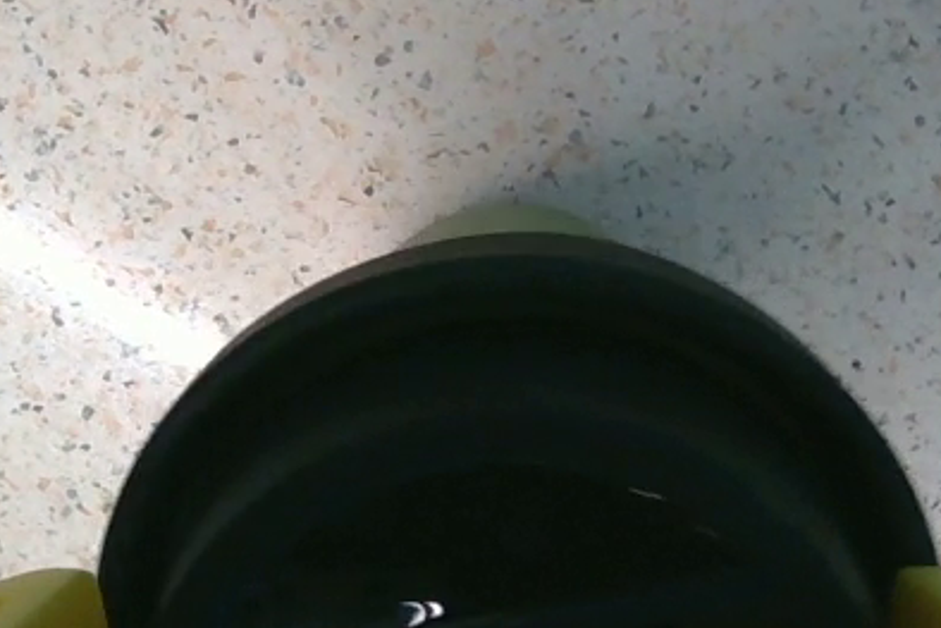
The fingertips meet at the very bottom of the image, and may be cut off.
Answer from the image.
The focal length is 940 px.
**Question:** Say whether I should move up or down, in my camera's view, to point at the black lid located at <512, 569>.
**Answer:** up

